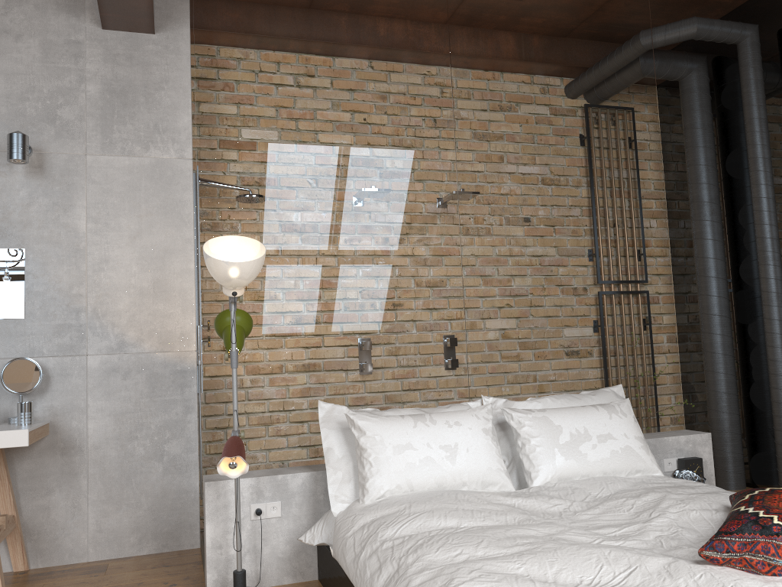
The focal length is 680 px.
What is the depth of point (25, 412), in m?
3.331
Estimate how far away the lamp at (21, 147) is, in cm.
363.2
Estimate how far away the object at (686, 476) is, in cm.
353.8
